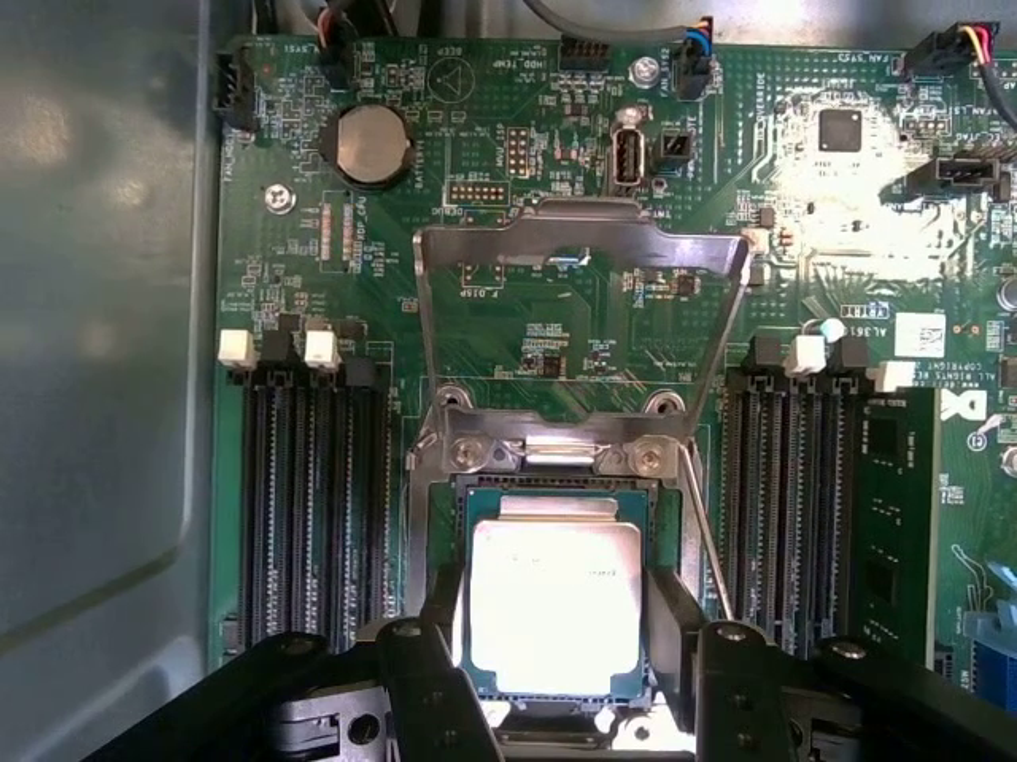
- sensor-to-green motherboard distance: 16 cm.
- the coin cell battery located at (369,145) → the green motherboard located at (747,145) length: 10 cm.
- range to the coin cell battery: 16 cm.
